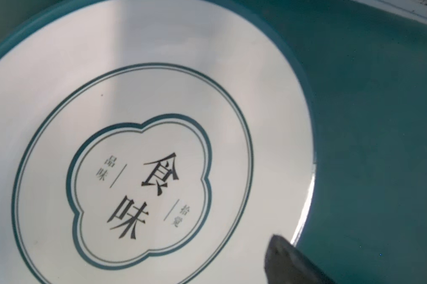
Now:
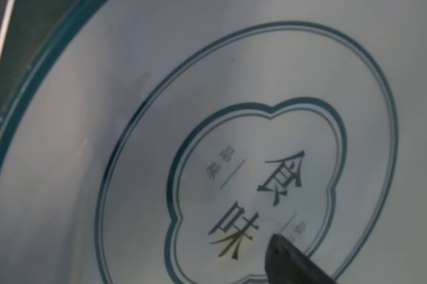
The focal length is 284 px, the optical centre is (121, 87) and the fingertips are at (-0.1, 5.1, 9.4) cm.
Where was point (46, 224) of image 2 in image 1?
out of view
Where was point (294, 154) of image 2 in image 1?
[167, 155]
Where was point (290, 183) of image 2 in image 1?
[168, 177]
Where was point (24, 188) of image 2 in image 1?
out of view
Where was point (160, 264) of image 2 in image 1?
[71, 248]
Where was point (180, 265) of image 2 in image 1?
[88, 248]
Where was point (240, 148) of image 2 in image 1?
[121, 156]
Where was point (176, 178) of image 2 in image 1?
[72, 183]
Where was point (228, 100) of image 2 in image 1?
[104, 123]
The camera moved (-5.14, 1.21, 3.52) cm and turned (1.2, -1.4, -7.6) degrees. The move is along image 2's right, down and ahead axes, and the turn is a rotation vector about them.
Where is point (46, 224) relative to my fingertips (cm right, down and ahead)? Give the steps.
In image 1: out of view, so can't triangulate
Estimated depth ≈ 9.6 cm
Right of the camera ≈ -2.5 cm
Down from the camera ≈ 4.3 cm
Offset = (right, down, depth) − fingertips = (-2.5, 4.3, 9.6) − (-0.1, 5.1, 9.4) = (-2.4, -0.8, 0.2) cm
Would the fingertips close on that exact spot? maybe
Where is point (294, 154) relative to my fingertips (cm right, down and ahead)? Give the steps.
In image 1: (167, 155)
Lens distortion: small
Corrected for the turn = (167, 155) rotated by (-1.2, 1.4, 7.6) degrees = (165, 168)
Parallax in x = 165 − 294 = -129 px
Pixels from centre = 165 − 121 = 44 px
Depth = (focal length × move right − pixels from centre × move ahead) / parallax = (284 × (-5.14) − 44 × 3.52) / (-129) = (-1459.76 − 154.88) / (-129) = -1614.64 / (-129) = 12.5 cm
Right of the camera ≈ 7.6 cm
Down from the camera ≈ 2.7 cm
Offset = (right, down, depth) − fingertips = (7.6, 2.7, 12.5) − (-0.1, 5.1, 9.4) = (7.7, -2.4, 3.1) cm
Would the fingertips close on that exact spot? no
